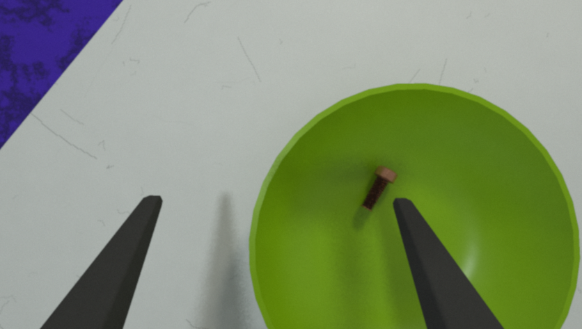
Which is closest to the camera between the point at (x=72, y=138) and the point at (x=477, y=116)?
Pretty sure it's the point at (x=477, y=116).
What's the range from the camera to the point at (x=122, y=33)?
17.6 cm, roughly.
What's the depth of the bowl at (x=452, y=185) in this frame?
Somewhere near 17.3 cm.
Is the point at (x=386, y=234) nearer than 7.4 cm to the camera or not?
No
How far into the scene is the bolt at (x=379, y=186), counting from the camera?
I'd estimate 16.5 cm.
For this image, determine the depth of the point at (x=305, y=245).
16.8 cm or so.
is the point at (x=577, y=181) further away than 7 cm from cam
Yes
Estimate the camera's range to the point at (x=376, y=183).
Somewhere near 16.6 cm.
